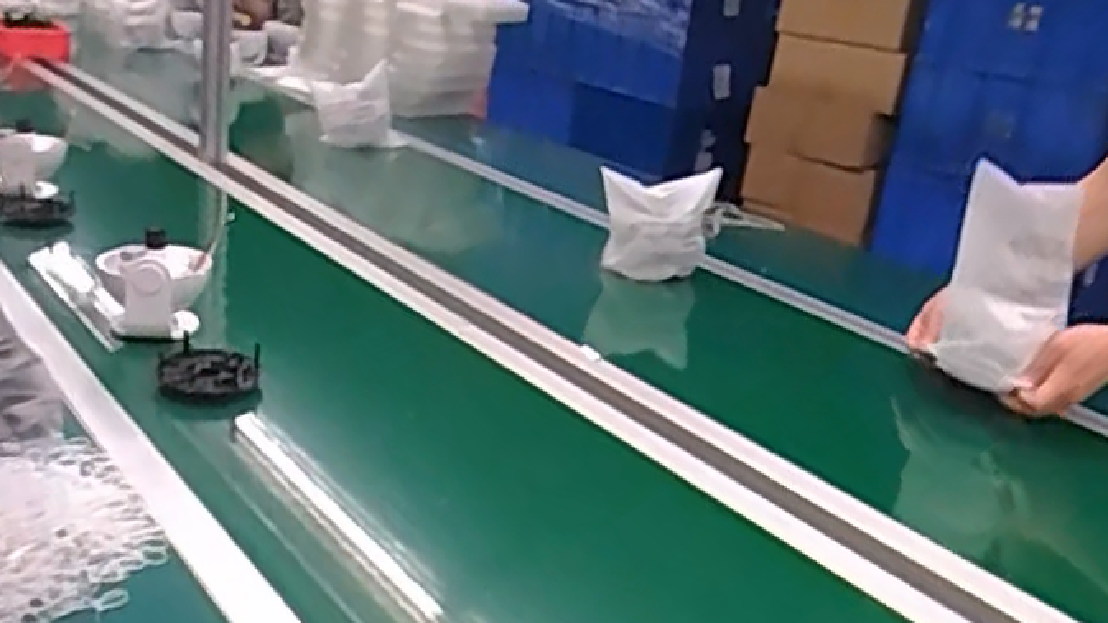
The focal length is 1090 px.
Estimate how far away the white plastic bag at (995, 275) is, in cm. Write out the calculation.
Endpoints: (1040, 183), (986, 392)
Actual size ≈ 23.3 cm
Apparent size = √((1040 − 986)² + (392 − 183)²) = 216 px
Distance from the camera = focal length × actual size ÷ apparent size = 1090 × 23.3 ÷ 216 = 117.6 cm
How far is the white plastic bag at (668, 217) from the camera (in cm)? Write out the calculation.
Endpoints: (599, 172), (722, 172)
Actual size ≈ 17.9 cm
Apparent size = 722 − 599 = 123 px
Distance from the camera = focal length × actual size ÷ apparent size = 1090 × 17.9 ÷ 123 = 158.6 cm
